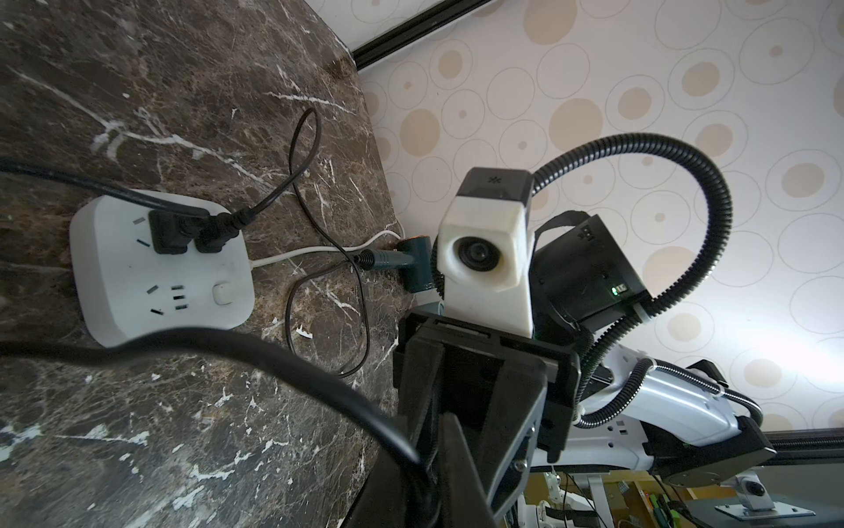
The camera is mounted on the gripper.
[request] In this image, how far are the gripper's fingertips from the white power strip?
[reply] 192 mm
